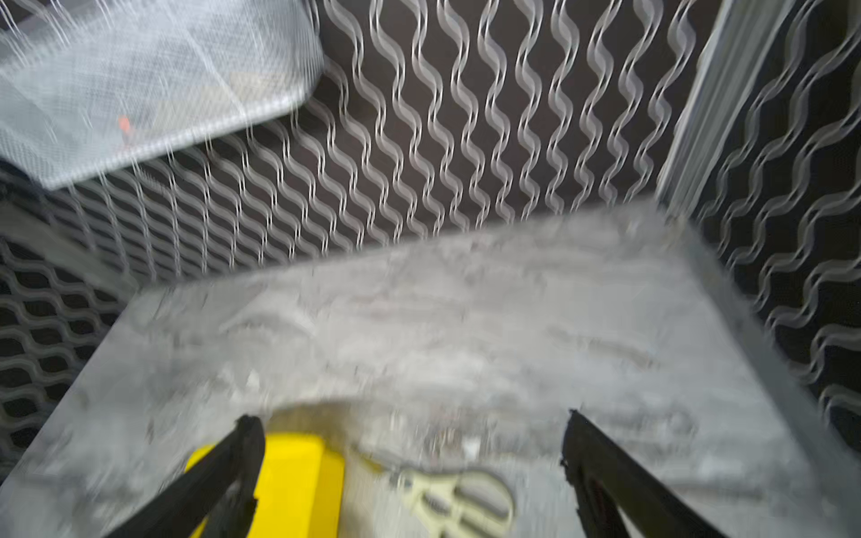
Along the gripper's pointing direction, the yellow bin at (312, 501) lies ahead of the fingertips by 104 mm.
Along the gripper's pointing direction, the scissors at (450, 512) lie ahead of the fingertips by 106 mm.
The left/right gap between the gripper fingers and the scissors at (450, 512) measures 35 mm to the right.
Aligning the claw with the yellow bin at (312, 501) in the end effector's frame takes 101 mm to the left and 240 mm down.
